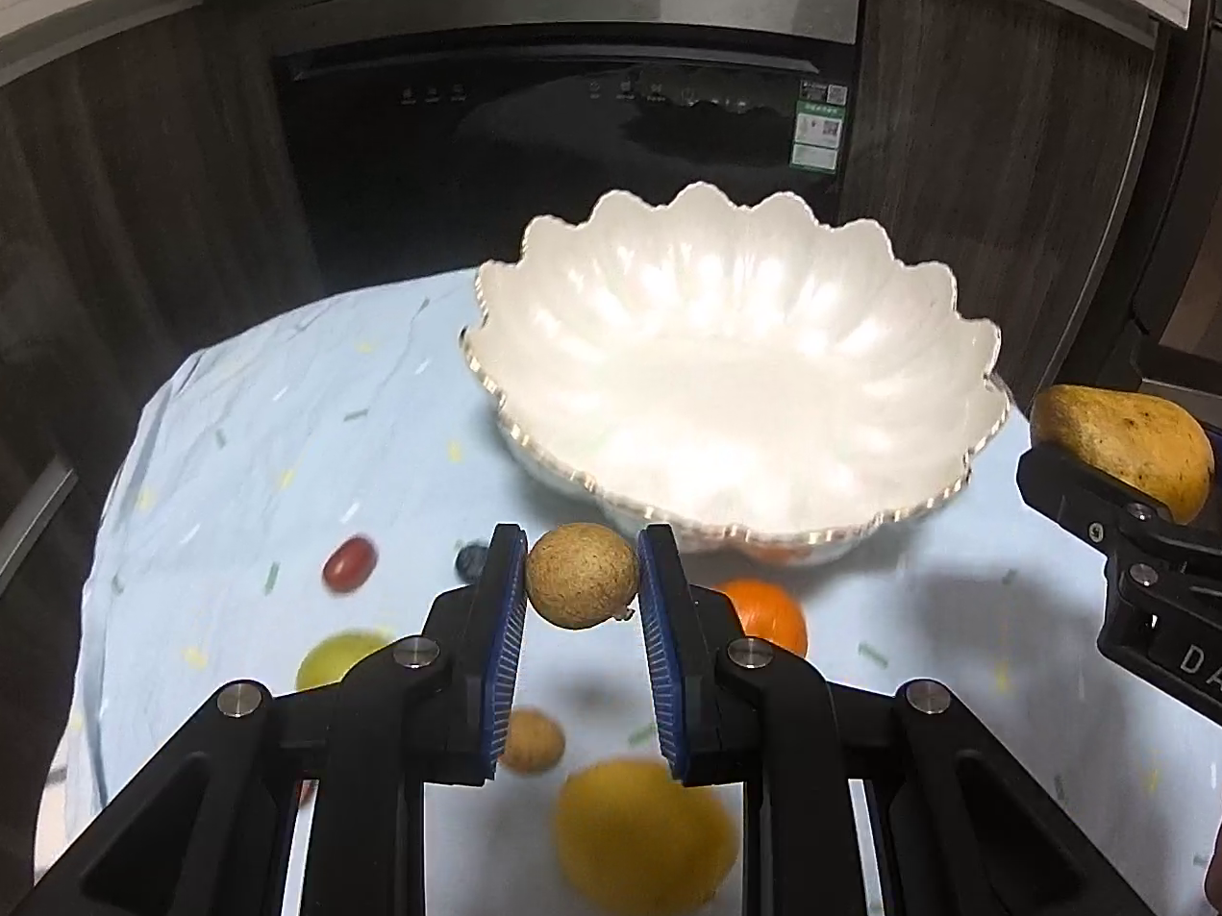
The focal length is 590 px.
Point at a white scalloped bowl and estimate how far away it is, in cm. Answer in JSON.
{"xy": [734, 369], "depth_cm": 34.4}
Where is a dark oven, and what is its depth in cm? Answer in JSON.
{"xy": [570, 143], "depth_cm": 52.0}
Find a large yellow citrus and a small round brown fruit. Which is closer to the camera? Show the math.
Large yellow citrus: pixel (647, 840), depth: about 12.9 cm
Small round brown fruit: pixel (582, 576), depth: about 10.5 cm
Compare the depths: 10.5 < 12.9
Answer: small round brown fruit
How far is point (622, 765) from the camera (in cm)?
15.7
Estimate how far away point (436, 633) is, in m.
0.08
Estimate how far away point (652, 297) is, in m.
0.38
